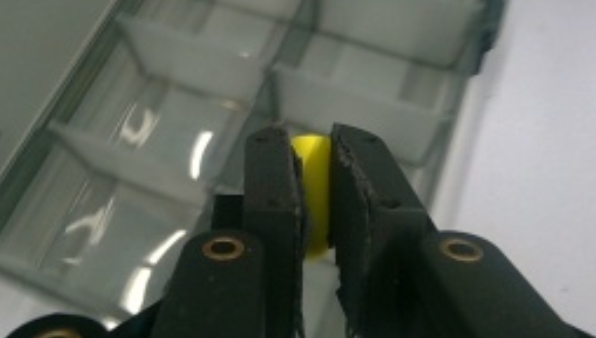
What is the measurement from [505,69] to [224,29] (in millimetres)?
127

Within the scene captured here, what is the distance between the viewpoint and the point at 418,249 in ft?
0.239

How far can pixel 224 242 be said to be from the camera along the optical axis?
71 millimetres

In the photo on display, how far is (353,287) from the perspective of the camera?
8.1cm

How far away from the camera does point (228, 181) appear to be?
0.545 ft

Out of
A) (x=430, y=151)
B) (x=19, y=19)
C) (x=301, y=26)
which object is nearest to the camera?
(x=430, y=151)

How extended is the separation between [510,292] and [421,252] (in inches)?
0.48

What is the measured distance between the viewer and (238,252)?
69mm

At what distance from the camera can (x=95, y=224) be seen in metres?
0.198

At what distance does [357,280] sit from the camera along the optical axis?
8.0 cm

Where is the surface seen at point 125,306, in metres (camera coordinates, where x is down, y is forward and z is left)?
(0.051, 0.187, 0.064)

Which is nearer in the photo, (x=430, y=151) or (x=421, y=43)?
(x=430, y=151)

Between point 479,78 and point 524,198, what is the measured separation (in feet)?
0.180

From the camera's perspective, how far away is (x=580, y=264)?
197mm

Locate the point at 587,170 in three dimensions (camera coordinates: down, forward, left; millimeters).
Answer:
(0, 210, -115)

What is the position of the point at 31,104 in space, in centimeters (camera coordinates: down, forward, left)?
(-2.8, 21.2, 11.5)

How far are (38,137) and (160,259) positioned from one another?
6.3cm

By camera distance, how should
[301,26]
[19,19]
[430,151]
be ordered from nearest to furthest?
[430,151]
[301,26]
[19,19]

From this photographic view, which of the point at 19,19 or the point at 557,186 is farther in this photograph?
the point at 19,19

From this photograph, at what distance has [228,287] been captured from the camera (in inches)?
2.47

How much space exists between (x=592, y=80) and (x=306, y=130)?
12.5cm

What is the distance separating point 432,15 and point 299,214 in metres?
0.147
